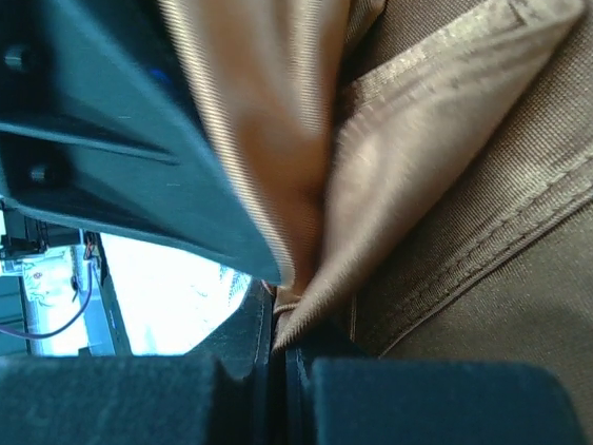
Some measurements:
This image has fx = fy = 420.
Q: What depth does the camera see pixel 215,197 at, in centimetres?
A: About 9.1 cm.
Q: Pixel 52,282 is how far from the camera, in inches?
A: About 41.3 in.
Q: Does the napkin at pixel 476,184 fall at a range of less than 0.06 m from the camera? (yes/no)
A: No.
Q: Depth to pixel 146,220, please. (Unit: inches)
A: About 4.1 in.
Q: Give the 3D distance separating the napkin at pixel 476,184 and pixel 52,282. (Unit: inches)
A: About 46.5 in.
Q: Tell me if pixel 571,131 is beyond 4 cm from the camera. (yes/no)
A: Yes.
